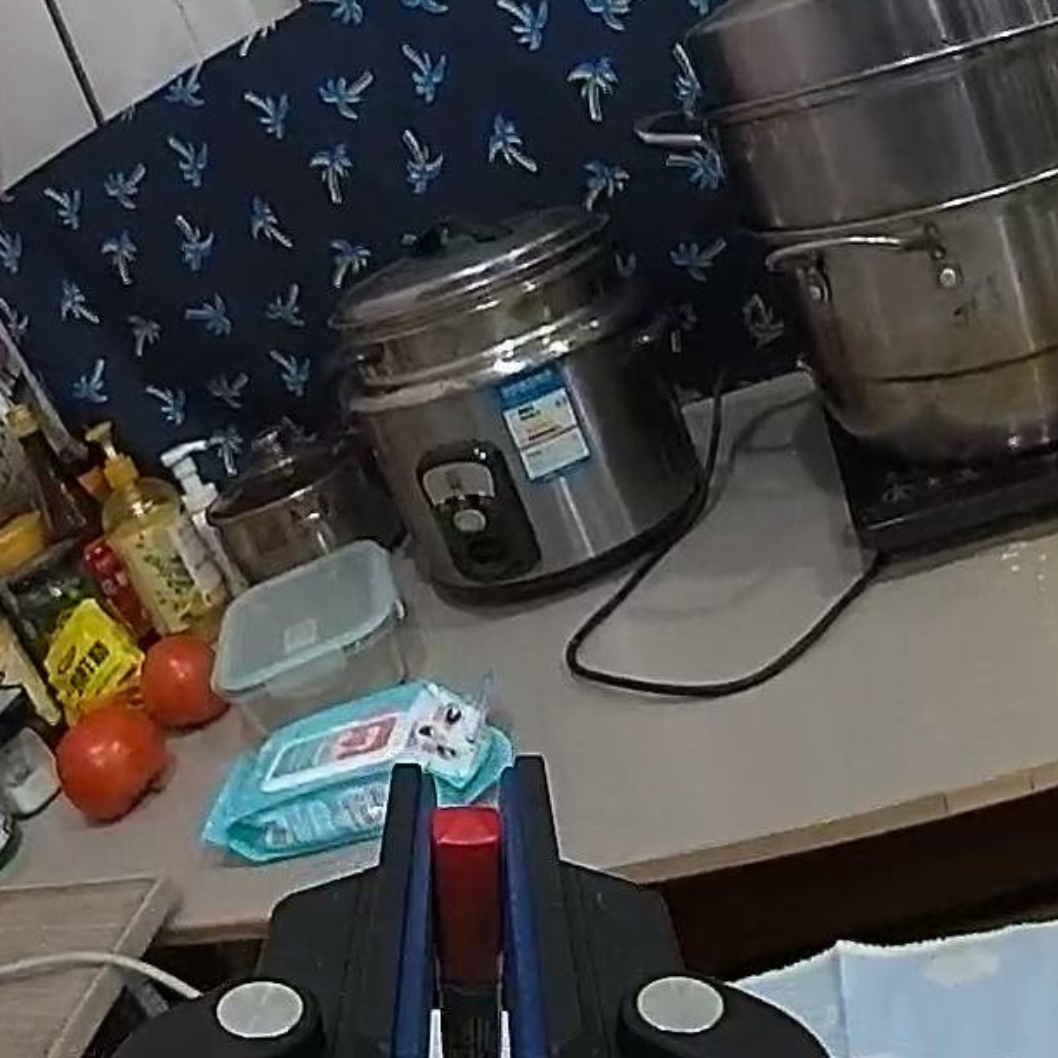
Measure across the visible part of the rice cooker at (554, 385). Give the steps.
Real size: about 22.9 cm
Edge pixels: (382, 464), (660, 338)
Apparent size = sqrt((660 - 382)^2 + (464 - 338)^2) = 305 px
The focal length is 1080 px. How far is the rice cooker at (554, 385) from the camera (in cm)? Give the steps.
Distance from the camera = focal length * real size / apparent size = 1080 * 22.9 / 305 = 81.1 cm
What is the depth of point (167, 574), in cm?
98.6
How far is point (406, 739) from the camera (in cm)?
63.1
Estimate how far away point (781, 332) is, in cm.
102.5
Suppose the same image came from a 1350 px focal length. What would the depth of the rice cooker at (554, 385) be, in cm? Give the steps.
Distance from the camera = focal length * real size / apparent size = 1350 * 22.9 / 305 = 101.4 cm
